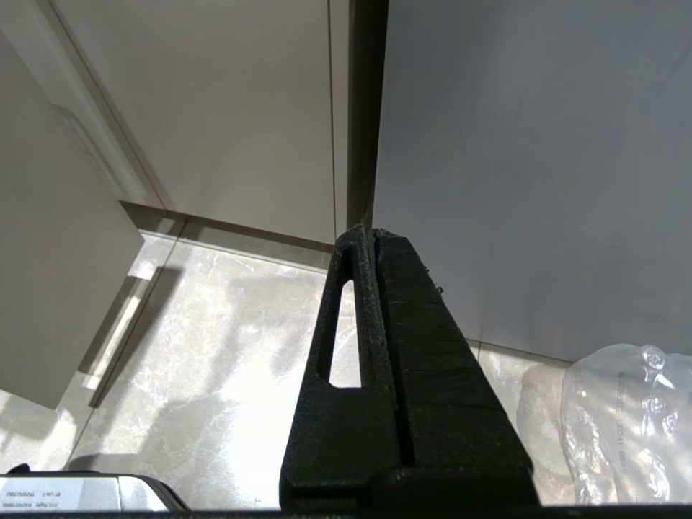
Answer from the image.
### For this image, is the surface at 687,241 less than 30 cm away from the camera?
No

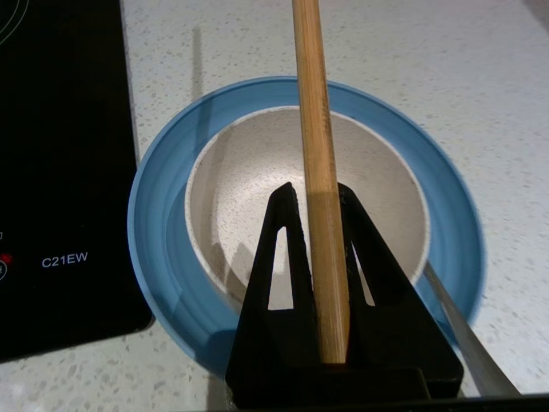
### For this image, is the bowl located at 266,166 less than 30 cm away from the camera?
Yes

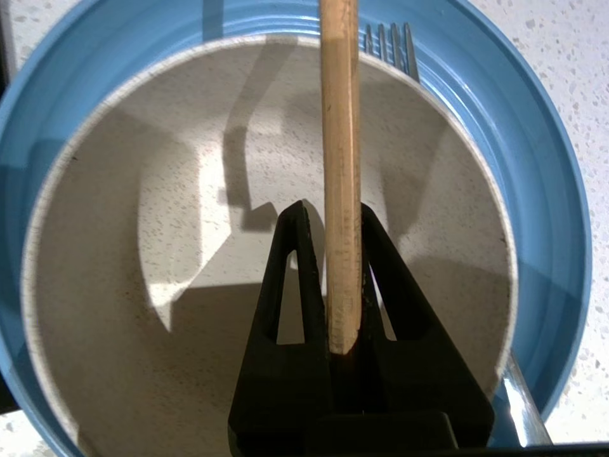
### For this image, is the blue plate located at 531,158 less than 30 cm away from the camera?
Yes

